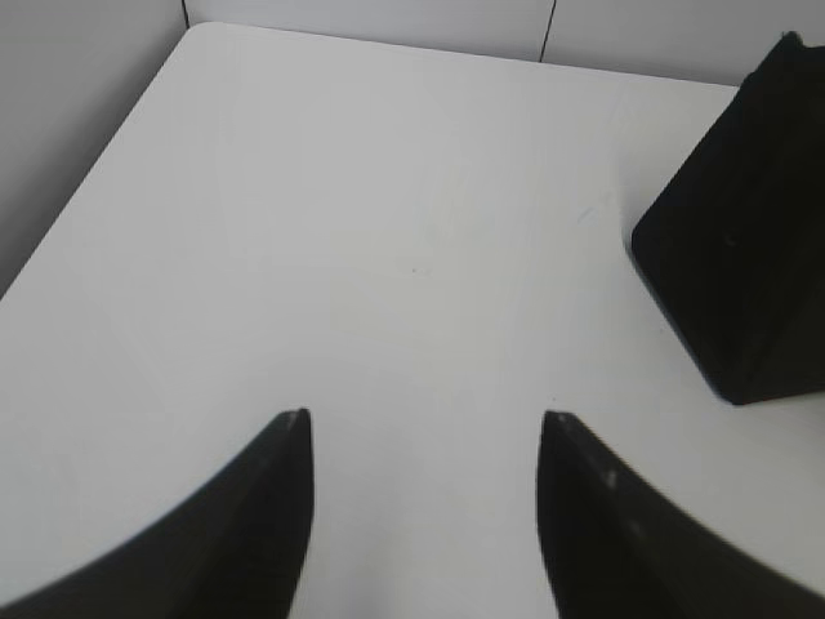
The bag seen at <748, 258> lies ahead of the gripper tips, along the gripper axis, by 0.278 meters.
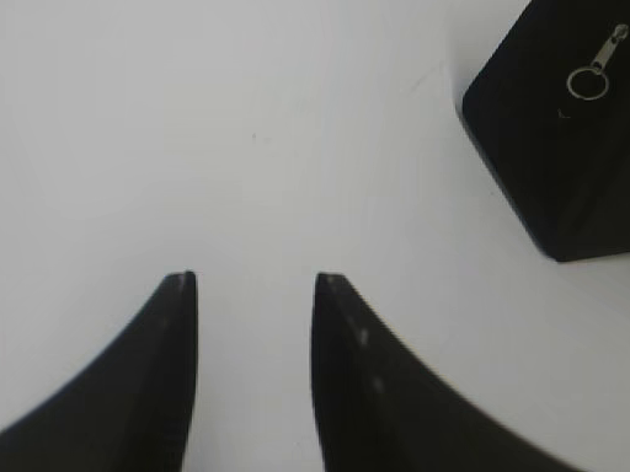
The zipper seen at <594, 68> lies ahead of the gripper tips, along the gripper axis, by 0.280 meters.
